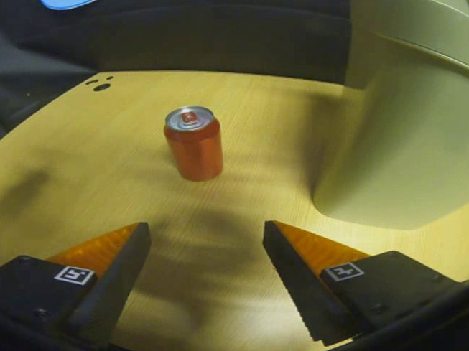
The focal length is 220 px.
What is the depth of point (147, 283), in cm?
19.6
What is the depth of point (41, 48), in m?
0.46
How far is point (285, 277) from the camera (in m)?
0.10
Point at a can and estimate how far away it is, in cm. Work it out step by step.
Location: (194, 144)
Edges: (169, 145), (220, 141)
Size in the image = sqrt((220 - 169)^2 + (145 - 141)^2) = 51 px
Actual size ≈ 6.0 cm
Depth = focal length * actual size / size in the image = 220 * 6.0 / 51 = 25.9 cm
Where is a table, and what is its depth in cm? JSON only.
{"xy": [87, 139], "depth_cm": 38.8}
